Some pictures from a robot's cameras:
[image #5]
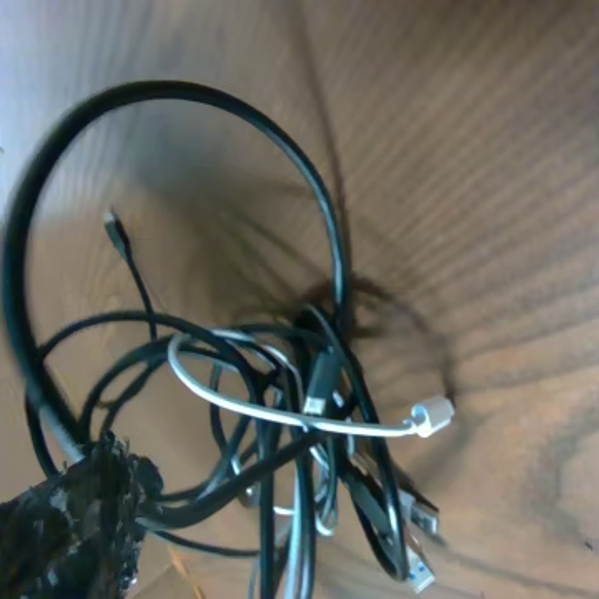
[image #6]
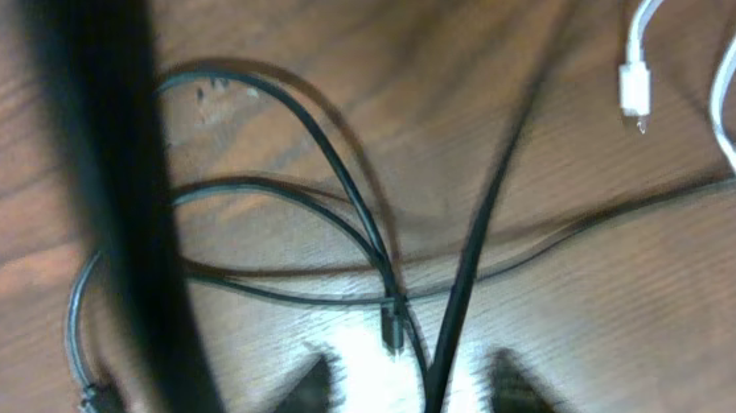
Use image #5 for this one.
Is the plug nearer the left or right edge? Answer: right
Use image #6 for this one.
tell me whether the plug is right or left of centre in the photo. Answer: left
